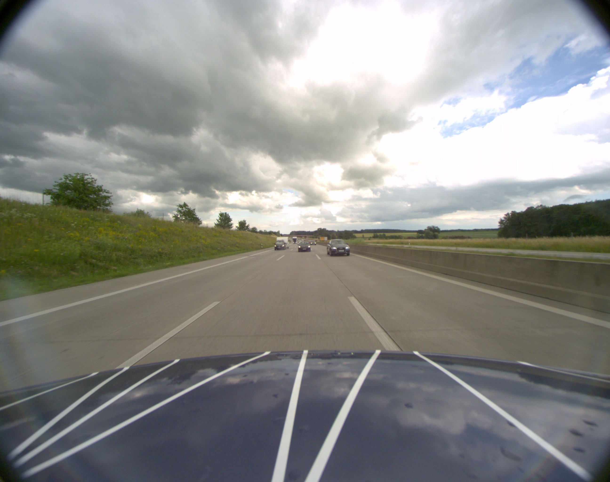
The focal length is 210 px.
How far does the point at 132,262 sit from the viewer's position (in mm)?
15989

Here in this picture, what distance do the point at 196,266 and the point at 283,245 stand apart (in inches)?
894

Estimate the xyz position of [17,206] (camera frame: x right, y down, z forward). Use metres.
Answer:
(-20.97, -2.66, 15.54)

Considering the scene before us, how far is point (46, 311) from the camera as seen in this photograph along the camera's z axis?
5.67 meters

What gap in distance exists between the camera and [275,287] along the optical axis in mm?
7742

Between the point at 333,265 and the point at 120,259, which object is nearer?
the point at 333,265

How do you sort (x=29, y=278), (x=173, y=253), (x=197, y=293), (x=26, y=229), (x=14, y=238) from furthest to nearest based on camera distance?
(x=173, y=253), (x=26, y=229), (x=14, y=238), (x=29, y=278), (x=197, y=293)

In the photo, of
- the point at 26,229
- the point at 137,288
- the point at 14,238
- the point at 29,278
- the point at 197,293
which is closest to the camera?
the point at 197,293

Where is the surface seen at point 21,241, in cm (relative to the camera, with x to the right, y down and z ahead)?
(-1602, -11, 1207)

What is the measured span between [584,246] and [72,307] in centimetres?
3822

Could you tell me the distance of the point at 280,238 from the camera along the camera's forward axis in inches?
1737

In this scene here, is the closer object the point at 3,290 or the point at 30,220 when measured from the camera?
the point at 3,290

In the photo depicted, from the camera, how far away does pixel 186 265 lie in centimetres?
1609

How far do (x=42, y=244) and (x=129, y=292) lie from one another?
1099cm

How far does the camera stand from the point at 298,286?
778 centimetres

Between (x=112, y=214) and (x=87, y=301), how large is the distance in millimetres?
23177

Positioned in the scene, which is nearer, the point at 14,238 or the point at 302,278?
the point at 302,278

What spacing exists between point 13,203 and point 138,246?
7.88m

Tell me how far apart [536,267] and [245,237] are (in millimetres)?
61417

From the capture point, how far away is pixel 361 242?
25.9 metres

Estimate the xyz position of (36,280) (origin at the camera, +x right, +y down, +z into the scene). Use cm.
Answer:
(-1263, 172, 1003)

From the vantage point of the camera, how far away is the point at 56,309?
229 inches

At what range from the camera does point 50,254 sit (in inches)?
443
